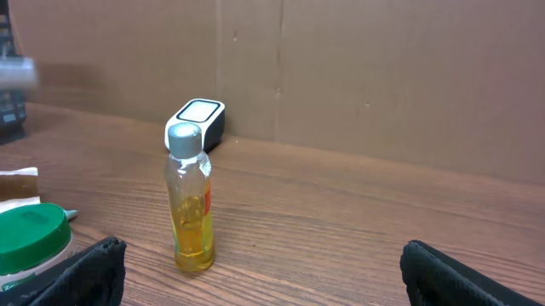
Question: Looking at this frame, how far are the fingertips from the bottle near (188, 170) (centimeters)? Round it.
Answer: 18 cm, roughly.

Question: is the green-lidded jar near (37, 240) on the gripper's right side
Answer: No

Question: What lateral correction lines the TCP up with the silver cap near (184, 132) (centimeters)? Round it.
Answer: Something like 8 cm to the left.

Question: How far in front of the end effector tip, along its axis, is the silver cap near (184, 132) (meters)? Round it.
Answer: 0.17 m more.

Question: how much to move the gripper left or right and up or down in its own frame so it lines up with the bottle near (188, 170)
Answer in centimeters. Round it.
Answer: To line the gripper up with the bottle near (188, 170) in its own frame, it should move 8 cm to the left and 5 cm down.

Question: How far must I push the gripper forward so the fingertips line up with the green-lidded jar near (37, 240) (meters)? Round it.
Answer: 0.10 m more.

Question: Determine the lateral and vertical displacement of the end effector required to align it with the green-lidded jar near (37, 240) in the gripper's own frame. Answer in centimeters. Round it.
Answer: Move 20 cm to the left and 9 cm down.

